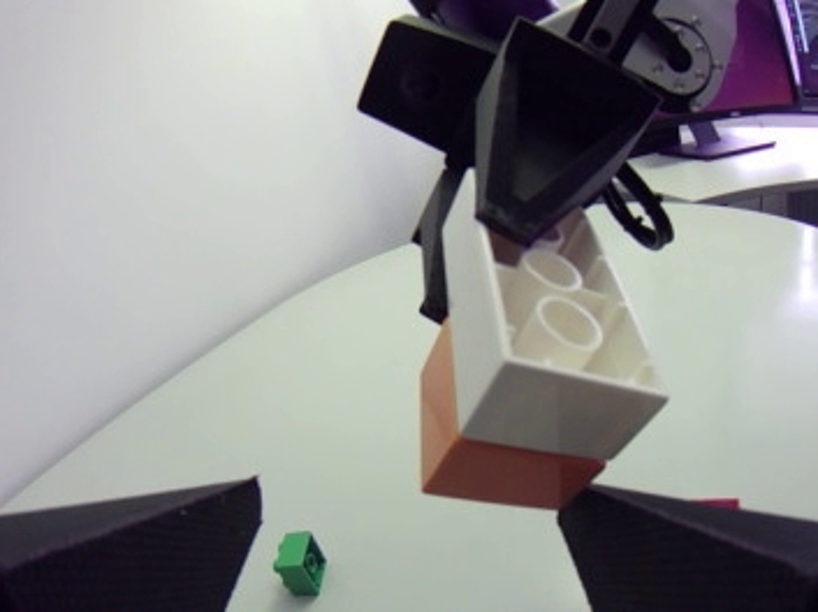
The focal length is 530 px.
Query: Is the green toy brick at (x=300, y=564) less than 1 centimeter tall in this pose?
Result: No.
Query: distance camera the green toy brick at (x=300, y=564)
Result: Estimated at 30.5 centimeters.
